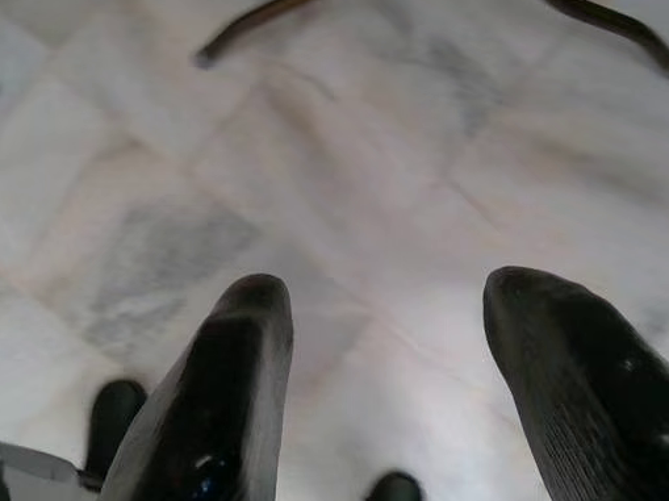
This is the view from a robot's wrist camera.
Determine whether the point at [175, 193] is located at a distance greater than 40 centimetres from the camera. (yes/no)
yes
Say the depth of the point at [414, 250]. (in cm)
about 65.6 centimetres
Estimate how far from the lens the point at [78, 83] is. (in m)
about 0.809 metres
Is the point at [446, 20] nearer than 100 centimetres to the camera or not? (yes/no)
yes
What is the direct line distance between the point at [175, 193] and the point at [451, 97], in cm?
about 39.2 centimetres
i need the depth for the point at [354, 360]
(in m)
about 0.633 metres
